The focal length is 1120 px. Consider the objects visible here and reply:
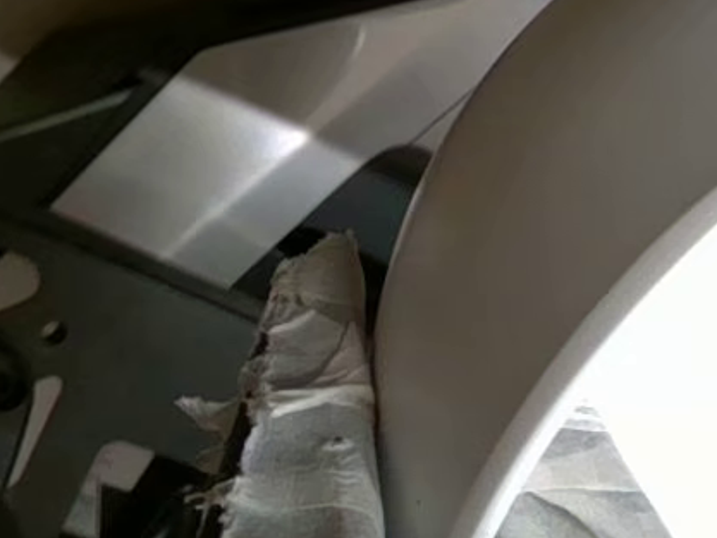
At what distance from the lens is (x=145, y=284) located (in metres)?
0.289

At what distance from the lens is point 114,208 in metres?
0.490

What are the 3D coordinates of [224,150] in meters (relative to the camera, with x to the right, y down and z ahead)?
(-0.058, -0.050, 0.484)

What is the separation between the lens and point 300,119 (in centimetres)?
48.6

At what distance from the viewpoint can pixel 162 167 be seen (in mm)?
486

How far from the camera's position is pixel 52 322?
10.98 inches

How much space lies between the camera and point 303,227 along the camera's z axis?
519mm

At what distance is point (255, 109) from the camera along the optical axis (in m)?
0.481

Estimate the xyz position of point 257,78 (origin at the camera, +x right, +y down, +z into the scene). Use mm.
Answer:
(-44, -80, 479)

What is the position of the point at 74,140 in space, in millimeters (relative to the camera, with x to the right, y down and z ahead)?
(-124, -56, 490)

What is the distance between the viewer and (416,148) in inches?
20.18

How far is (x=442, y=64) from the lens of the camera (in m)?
0.496
